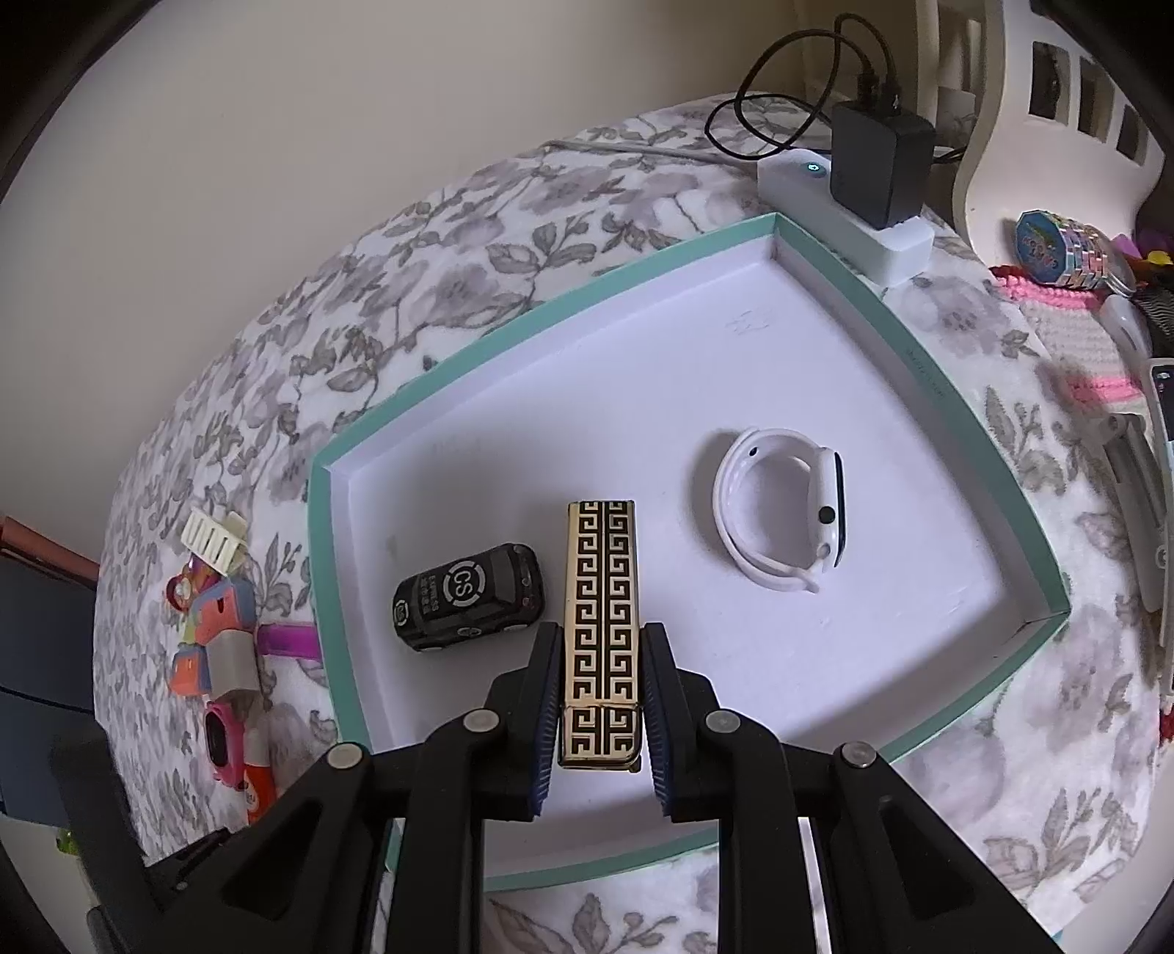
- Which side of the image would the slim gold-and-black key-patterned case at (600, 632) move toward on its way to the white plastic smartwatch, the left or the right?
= right
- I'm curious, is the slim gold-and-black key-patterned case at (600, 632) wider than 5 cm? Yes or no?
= no
